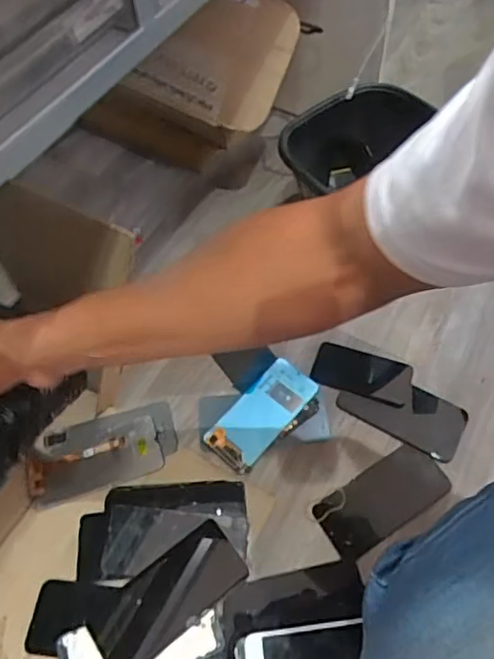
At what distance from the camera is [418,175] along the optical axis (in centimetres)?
29.3

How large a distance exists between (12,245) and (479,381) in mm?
603

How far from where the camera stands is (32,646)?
2.107ft

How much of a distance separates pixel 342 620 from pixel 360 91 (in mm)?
633

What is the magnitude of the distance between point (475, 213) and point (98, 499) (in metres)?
0.57

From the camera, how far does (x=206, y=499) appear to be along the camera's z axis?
70.6cm

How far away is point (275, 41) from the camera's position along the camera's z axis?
814 mm

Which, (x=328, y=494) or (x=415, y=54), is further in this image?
(x=415, y=54)

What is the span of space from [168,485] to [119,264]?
0.865 ft

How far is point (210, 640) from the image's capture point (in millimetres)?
636

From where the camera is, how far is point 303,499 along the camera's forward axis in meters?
0.71

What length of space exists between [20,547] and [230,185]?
63.0 cm

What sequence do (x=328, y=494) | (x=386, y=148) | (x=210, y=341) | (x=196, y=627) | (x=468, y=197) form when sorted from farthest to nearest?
1. (x=386, y=148)
2. (x=328, y=494)
3. (x=196, y=627)
4. (x=210, y=341)
5. (x=468, y=197)

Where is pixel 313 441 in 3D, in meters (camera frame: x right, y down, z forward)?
(0.084, 0.139, 0.753)

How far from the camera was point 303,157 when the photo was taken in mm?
806

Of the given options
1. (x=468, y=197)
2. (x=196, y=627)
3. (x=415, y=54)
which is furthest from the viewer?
(x=415, y=54)

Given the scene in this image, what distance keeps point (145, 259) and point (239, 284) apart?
0.55 m

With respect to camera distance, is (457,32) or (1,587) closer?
(1,587)

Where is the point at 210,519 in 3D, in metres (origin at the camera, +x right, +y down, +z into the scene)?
(-0.040, 0.213, 0.690)

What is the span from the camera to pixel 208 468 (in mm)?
732

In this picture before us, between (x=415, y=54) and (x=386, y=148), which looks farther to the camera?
(x=415, y=54)

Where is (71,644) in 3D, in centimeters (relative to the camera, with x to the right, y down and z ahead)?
(-17.5, 31.4, 63.0)

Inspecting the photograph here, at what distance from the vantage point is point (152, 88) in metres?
0.86
